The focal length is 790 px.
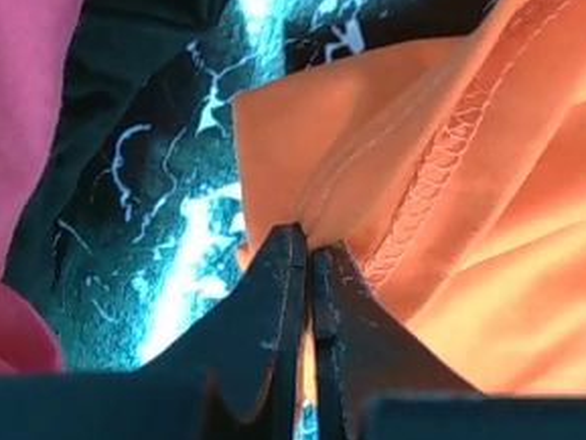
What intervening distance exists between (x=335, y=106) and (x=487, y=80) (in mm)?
34

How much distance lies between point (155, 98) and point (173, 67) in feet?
0.041

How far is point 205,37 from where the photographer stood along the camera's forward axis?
0.206m

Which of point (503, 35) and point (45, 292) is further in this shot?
point (45, 292)

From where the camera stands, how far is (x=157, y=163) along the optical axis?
239mm

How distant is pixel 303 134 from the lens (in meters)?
0.175

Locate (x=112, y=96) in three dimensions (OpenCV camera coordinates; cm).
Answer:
(-4.9, -3.4, 21.4)

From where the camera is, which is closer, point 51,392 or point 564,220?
point 51,392

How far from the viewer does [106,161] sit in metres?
0.243

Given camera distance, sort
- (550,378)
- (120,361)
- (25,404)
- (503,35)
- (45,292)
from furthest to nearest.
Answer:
(45,292) → (550,378) → (503,35) → (120,361) → (25,404)

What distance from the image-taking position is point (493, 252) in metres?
0.189

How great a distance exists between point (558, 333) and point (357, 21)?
3.81 inches

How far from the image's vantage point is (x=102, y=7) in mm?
181

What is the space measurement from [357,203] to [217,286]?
0.048 metres

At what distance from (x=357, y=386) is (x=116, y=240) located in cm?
19.9

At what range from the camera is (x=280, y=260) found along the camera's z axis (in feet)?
0.409

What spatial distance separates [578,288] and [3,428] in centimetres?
18.5

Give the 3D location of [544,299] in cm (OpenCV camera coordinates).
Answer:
(6.5, 2.0, 20.3)

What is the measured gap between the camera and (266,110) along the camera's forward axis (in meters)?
0.180

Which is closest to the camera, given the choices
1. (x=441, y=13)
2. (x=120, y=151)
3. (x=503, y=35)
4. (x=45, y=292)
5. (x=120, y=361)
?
(x=120, y=361)

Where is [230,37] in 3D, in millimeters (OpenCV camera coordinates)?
(-16, -48, 205)

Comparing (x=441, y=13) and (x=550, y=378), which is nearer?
(x=441, y=13)

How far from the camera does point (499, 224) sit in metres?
0.182
